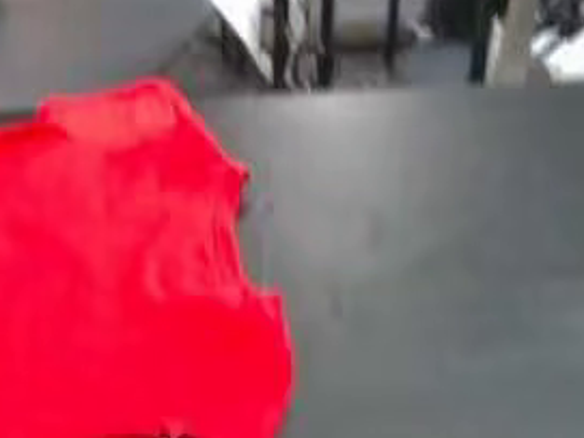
In this picture, how far from the camera is the spot at (309, 285)?
1. 772 mm 2. 491 mm
2
260 mm — is the spot at (388, 370) closer than that to the camera?
1. No 2. Yes
1
For this image, determine the depth of the spot at (544, 423).
1. 372 mm 2. 812 mm
1
How far apart, point to point, are the spot at (544, 423) and the spot at (576, 380)?
1. 46 mm 2. 114 mm 3. 73 mm
1
Measure how far the spot at (309, 285) and the spot at (337, 292) are from each other. In mm, please. No need to be exact.
20 mm
